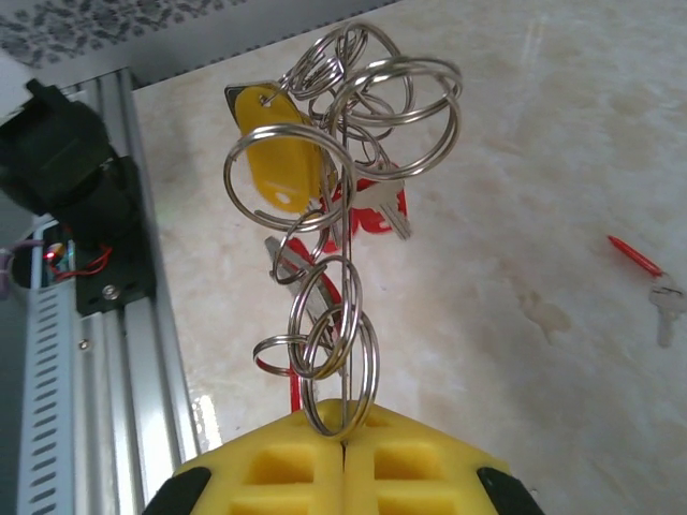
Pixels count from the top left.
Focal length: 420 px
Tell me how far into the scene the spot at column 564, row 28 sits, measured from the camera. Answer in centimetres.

I'd say 53.4 centimetres.

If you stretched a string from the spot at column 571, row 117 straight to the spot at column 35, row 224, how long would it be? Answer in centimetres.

Around 58.7 centimetres, point to point.

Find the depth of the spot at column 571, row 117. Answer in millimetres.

It's roughly 442 millimetres from the lens.

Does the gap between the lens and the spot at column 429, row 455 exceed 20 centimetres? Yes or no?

no

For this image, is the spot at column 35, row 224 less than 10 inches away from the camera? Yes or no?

no

